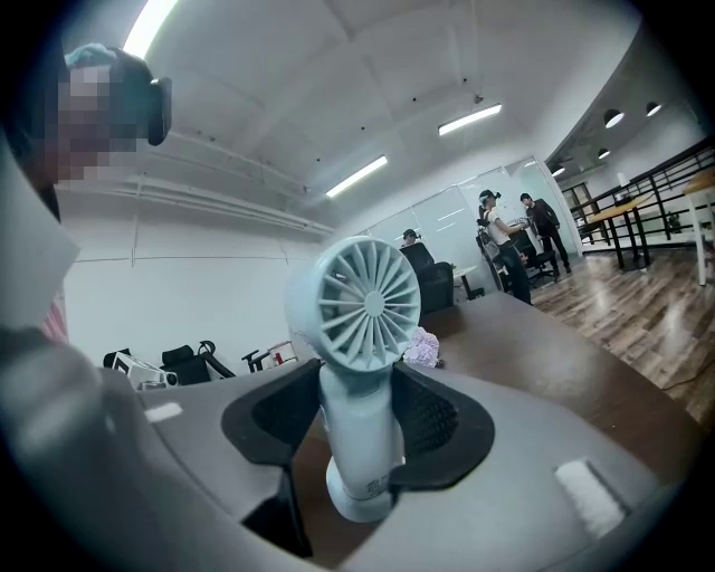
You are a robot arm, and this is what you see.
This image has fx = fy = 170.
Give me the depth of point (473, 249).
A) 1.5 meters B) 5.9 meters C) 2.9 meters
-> C)
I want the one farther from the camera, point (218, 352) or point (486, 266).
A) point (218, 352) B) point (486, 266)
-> B)
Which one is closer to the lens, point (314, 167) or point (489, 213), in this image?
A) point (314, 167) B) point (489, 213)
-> B)
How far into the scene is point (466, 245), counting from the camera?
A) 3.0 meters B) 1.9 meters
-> A)
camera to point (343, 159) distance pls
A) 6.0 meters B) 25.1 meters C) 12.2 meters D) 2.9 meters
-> D)
